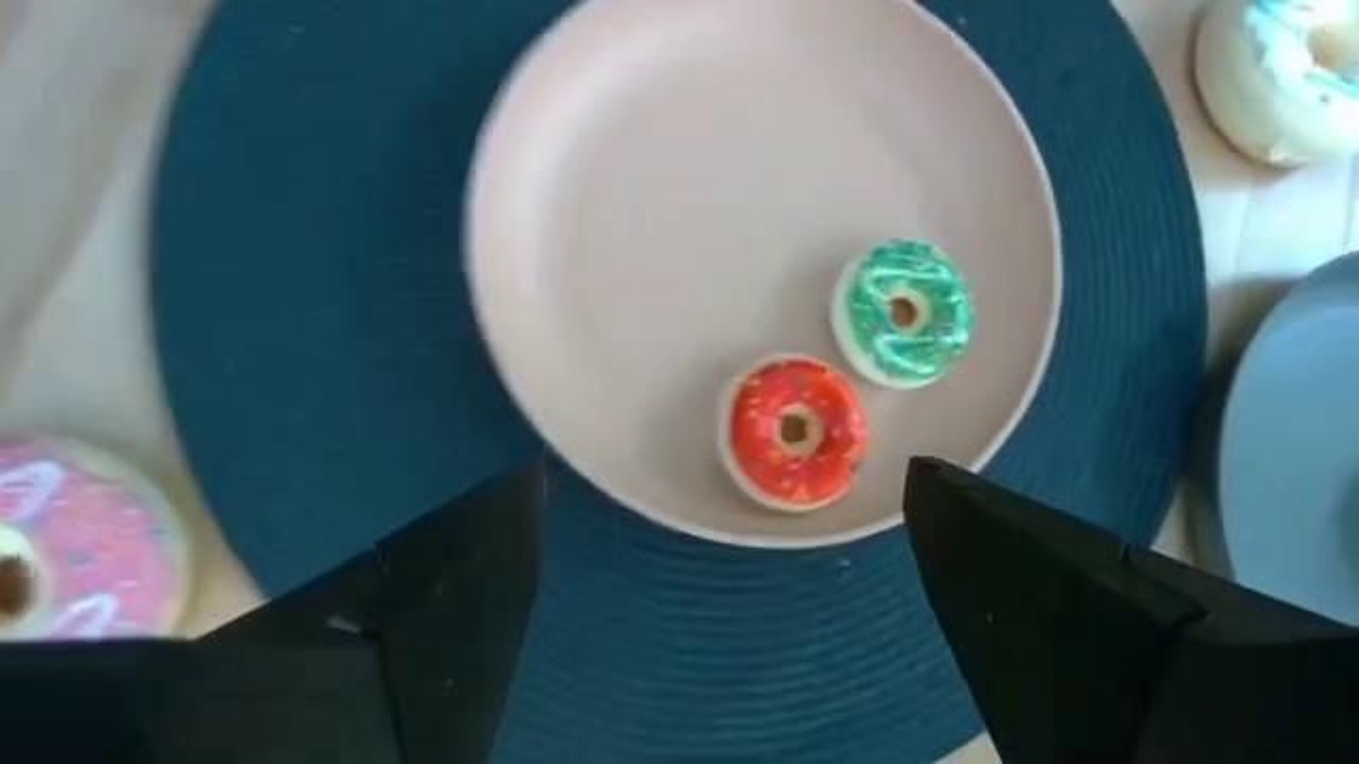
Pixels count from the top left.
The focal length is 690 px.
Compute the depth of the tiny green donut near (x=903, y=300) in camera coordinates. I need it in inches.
9.2 inches

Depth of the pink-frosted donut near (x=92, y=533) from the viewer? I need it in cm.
18.1 centimetres

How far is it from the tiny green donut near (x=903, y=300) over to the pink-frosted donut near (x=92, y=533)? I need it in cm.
24.8 centimetres

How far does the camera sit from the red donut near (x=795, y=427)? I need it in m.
0.222 metres

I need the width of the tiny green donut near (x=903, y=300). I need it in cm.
4.7 centimetres

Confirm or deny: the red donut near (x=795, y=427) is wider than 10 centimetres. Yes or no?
no

